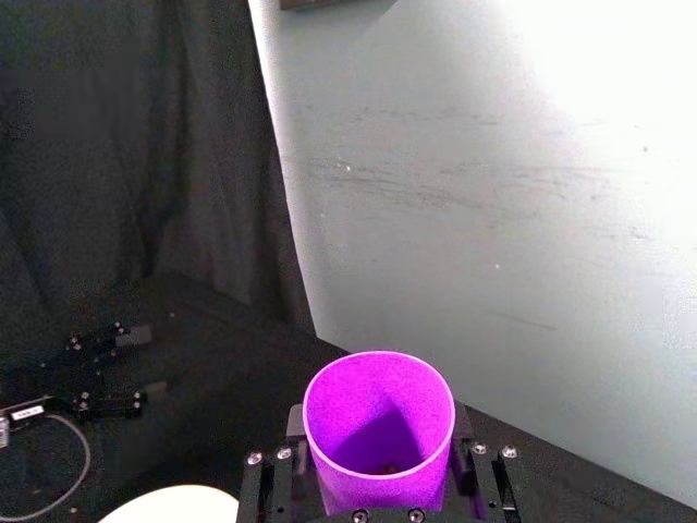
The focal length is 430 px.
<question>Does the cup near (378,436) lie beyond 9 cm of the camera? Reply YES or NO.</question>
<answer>YES</answer>
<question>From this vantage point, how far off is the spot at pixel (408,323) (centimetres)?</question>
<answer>92.0</answer>
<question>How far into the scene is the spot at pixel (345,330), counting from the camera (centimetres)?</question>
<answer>107.4</answer>
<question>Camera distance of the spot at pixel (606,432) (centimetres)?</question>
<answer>71.4</answer>
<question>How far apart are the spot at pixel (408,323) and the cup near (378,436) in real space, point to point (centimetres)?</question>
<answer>76.5</answer>
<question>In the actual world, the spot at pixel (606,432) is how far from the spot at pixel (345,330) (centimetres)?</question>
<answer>57.9</answer>
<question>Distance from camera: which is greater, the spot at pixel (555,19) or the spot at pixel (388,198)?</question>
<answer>spot at pixel (388,198)</answer>
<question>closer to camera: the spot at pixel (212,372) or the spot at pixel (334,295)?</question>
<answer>spot at pixel (212,372)</answer>
